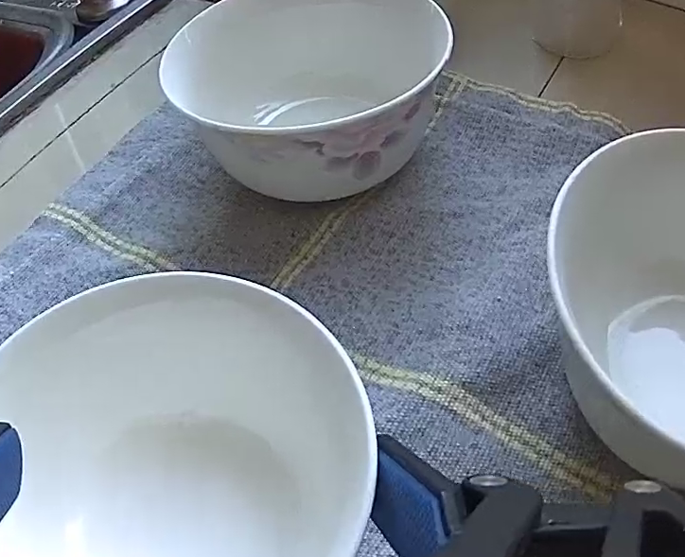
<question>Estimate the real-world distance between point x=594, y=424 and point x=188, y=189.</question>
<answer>about 18.5 cm</answer>
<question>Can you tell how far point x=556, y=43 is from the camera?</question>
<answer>about 31.7 cm</answer>
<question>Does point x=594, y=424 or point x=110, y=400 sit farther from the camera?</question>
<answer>point x=594, y=424</answer>
